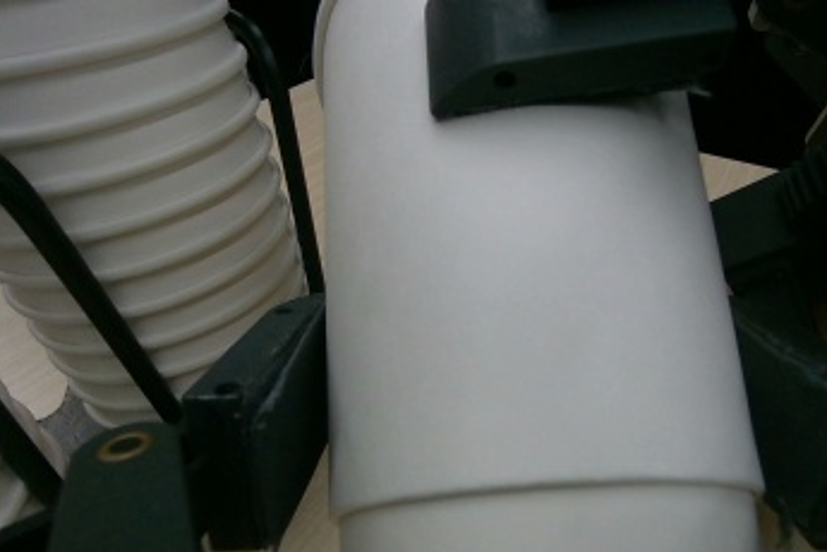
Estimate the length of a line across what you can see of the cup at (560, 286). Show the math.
True size ≈ 5.8 cm
Opposite edges: (329, 295), (722, 281)
Size in pixels = √((722 - 329)² + (295 - 281)²) = 393 px
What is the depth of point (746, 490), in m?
0.064
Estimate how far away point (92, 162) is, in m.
0.119
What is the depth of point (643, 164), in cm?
7.1
